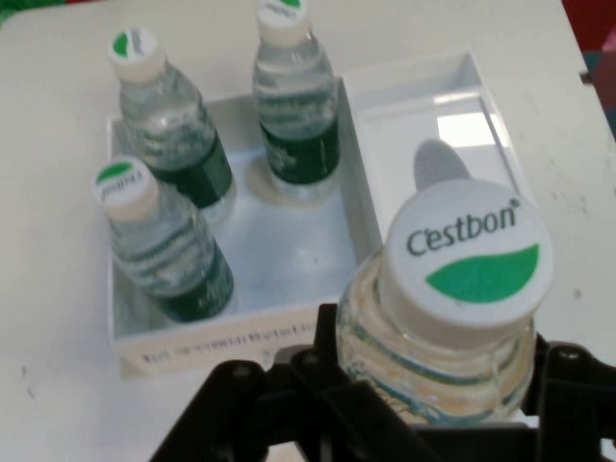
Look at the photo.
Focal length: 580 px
- Check whether the distance from the camera to the point at (x=223, y=379) exceeds 5.9cm. Write 1 for yes and 0 for no.
= 1
- Check whether the distance from the camera to the point at (x=50, y=241) exceeds 40cm. Write 1 for yes and 0 for no.
= 1
- Check whether the distance from the camera to the point at (x=41, y=300) exceeds 40cm. Write 1 for yes and 0 for no.
= 1
- Check whether the distance from the camera to the point at (x=508, y=285) exceeds 5cm. Write 1 for yes and 0 for no.
= 1
- Check whether the distance from the camera to the point at (x=541, y=151) exceeds 90cm. Write 1 for yes and 0 for no.
= 0
